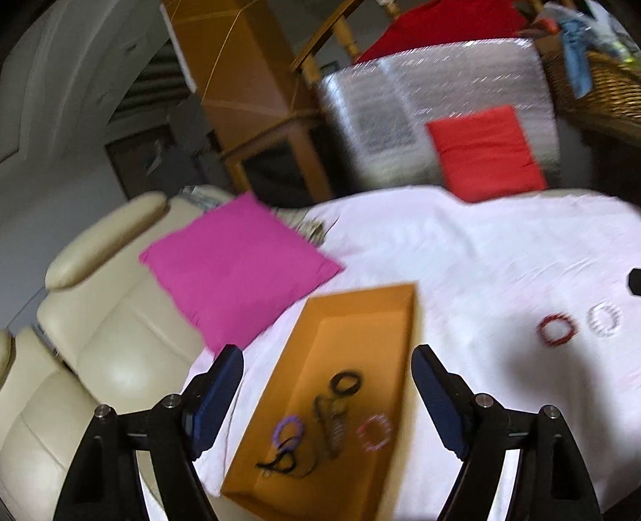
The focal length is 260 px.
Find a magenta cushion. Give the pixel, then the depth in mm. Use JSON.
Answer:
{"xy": [237, 268], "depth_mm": 570}

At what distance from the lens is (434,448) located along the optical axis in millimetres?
217

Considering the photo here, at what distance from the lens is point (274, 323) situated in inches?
22.08

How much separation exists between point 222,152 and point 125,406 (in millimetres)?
1050

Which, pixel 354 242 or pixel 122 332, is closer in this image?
pixel 122 332

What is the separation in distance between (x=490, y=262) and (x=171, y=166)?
15.698ft

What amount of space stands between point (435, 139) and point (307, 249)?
0.710 m

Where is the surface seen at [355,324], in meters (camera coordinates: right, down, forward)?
(0.062, 0.111, 0.445)

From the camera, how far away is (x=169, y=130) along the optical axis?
4.010 meters

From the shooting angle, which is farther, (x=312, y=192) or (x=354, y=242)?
(x=312, y=192)

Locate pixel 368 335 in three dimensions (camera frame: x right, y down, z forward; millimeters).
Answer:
(79, 122, 410)

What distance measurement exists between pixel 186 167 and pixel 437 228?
4.679 meters

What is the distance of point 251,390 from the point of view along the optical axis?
1.354 feet

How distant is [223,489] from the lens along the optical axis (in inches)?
8.35

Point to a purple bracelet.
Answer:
[288, 429]

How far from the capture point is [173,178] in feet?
12.717

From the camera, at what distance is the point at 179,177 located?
3.963 metres

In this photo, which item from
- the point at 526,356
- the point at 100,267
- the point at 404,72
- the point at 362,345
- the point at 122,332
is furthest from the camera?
the point at 404,72

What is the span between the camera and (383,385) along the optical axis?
31.9 centimetres
